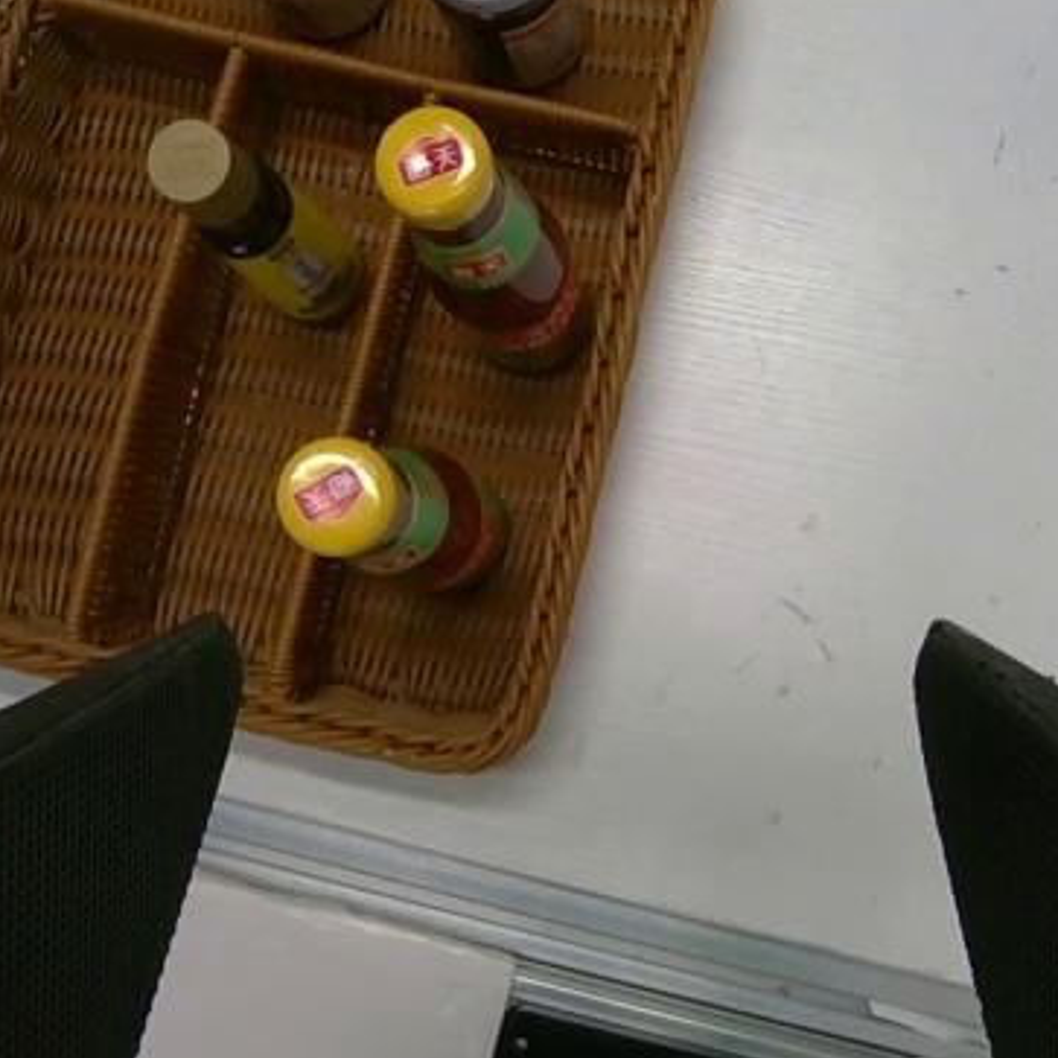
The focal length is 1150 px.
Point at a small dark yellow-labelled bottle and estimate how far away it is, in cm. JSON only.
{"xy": [255, 220], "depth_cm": 39.3}
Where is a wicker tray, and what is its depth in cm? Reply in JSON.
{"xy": [91, 409], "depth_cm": 51.4}
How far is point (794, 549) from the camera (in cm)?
50.7
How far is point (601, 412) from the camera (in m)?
0.453
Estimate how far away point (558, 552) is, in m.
0.451
